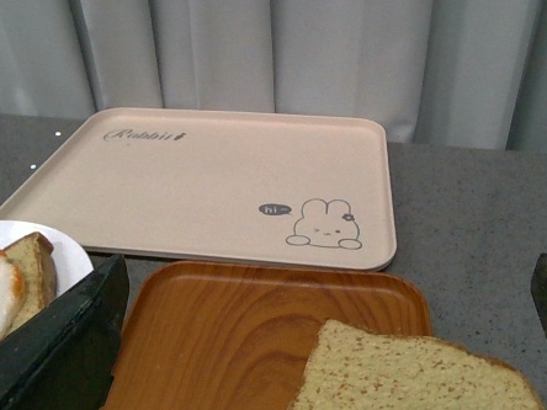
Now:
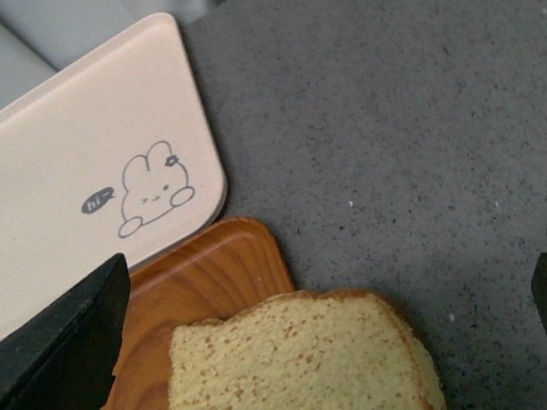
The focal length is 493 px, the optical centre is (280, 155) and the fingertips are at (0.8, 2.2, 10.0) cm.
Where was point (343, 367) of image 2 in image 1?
[481, 407]
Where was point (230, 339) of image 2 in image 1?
[381, 347]
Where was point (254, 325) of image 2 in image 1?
[406, 348]
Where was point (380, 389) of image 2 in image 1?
out of view
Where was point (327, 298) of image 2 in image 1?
[479, 358]
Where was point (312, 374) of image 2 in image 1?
[450, 400]
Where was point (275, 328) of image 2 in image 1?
[425, 357]
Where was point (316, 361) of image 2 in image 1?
[456, 393]
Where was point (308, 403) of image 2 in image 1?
out of view
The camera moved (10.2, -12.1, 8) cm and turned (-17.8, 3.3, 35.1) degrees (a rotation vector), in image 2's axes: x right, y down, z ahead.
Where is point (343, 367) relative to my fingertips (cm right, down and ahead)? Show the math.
Same point in image 1: (481, 407)
Lens distortion: small
Corrected for the turn = (481, 407) rotated by (17.8, -3.3, -35.1) degrees = (494, 106)
Disparity in y = 106 - 367 = -261 px
Pixels from centre = 106 - 155 = -49 px
Depth = (focal length × move down - pixels from centre × move ahead) / disparity = (493 × (-12.1) - (-49) × 8) / (-261) = (-5965.3 - (-392)) / (-261) = -5573.3 / (-261) = 21.4 cm
Right of the camera = (x - centre x) × depth / focal length = (343 - 280) × 21.4 / 493 = 2.7 cm
Down from the camera = (y - centre y) × depth / focal length = (367 - 155) × 21.4 / 493 = 9.2 cm
From the fingertips = (right, down, depth) - fingertips = (2.7, 9.2, 21.4) - (0.8, 2.2, 10.0) = (1.9, 7.0, 11.4) cm
If I closed now, would that point be between the fingertips? no
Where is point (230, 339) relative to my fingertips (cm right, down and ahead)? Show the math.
Same point in image 1: (381, 347)
Lens distortion: small
Corrected for the turn = (381, 347) rotated by (17.8, -3.3, -35.1) degrees = (391, 115)
Disparity in y = 115 - 339 = -224 px
Pixels from centre = 115 - 155 = -40 px
Depth = (focal length × move down - pixels from centre × move ahead) / disparity = (493 × (-12.1) - (-40) × 8) / (-224) = (-5965.3 - (-320)) / (-224) = -5645.3 / (-224) = 25.2 cm
Right of the camera = (x - centre x) × depth / focal length = (230 - 280) × 25.2 / 493 = -2.6 cm
Down from the camera = (y - centre y) × depth / focal length = (339 - 155) × 25.2 / 493 = 9.4 cm
From the fingertips = (right, down, depth) - fingertips = (-2.6, 9.4, 25.2) - (0.8, 2.2, 10.0) = (-3.4, 7.2, 15.2) cm
If I closed now, would that point be between the fingertips? no
